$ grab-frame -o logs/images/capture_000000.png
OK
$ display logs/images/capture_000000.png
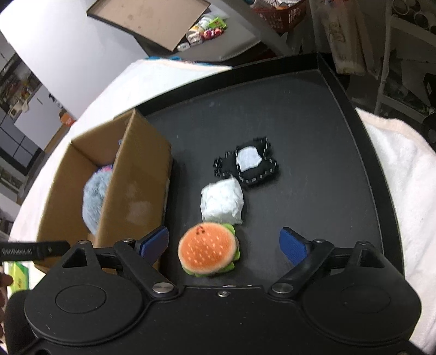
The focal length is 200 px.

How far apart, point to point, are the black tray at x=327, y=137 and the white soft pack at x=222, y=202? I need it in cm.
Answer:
About 13.9 centimetres, straight-line.
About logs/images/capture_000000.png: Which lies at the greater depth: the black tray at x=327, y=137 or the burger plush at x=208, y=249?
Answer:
That would be the black tray.
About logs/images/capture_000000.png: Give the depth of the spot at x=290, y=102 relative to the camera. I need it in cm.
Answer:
Approximately 24.7 centimetres.
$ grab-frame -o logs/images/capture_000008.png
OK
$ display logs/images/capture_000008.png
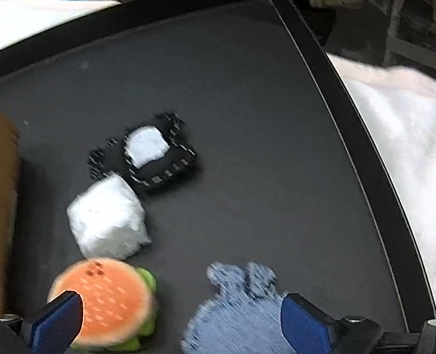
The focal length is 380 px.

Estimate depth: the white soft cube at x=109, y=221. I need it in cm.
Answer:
Its depth is about 20.0 centimetres.
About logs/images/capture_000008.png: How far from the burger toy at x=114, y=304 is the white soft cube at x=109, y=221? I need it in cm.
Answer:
Looks like 4.7 centimetres.
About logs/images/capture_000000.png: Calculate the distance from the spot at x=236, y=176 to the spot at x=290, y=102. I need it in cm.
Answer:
roughly 13.1 centimetres
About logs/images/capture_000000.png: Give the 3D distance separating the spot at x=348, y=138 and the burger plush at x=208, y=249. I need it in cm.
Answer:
Looks like 18.9 centimetres.
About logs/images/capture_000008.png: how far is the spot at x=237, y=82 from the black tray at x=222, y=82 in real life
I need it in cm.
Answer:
I'd say 1.1 centimetres.
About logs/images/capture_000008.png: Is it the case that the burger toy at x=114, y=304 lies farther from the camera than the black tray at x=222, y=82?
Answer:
no
